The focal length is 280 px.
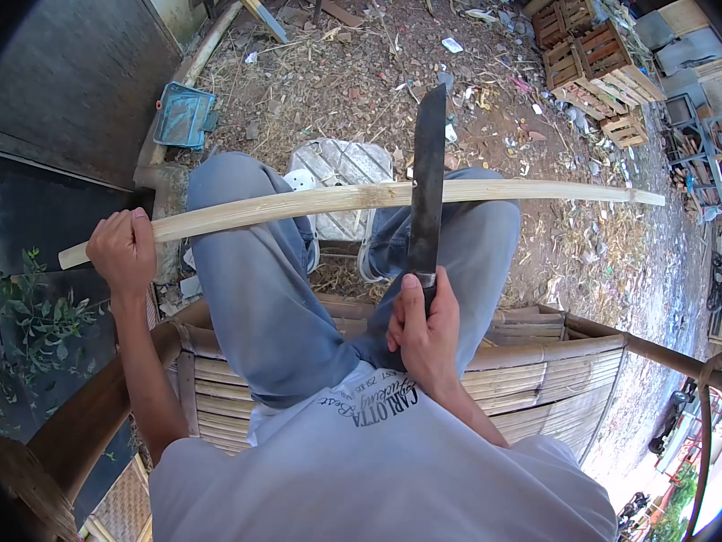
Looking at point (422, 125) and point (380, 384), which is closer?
point (422, 125)

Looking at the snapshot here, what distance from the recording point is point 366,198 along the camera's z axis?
246 millimetres

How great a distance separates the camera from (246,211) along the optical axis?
0.749 feet

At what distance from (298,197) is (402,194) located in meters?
0.096

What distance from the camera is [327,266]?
1.124 m

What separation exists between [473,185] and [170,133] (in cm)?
131.6

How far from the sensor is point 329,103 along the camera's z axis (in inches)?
43.42

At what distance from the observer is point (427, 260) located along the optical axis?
26.0cm

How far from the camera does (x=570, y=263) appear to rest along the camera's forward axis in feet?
4.377

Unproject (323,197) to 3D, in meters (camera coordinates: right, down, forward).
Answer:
(-0.033, -0.065, 0.240)

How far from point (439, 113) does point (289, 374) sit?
0.336 metres

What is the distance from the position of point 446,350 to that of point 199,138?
1.313 m

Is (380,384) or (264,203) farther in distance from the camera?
(380,384)

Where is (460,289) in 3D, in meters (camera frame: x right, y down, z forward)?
(0.115, 0.022, 0.308)

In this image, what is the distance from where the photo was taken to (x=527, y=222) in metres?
1.287

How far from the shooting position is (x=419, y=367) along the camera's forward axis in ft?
0.804

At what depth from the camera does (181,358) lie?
17.68 inches

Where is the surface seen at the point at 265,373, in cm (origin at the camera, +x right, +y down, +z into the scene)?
(-11.2, 11.9, 29.5)

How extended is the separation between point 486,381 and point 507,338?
52.1cm

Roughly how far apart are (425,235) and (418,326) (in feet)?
0.279
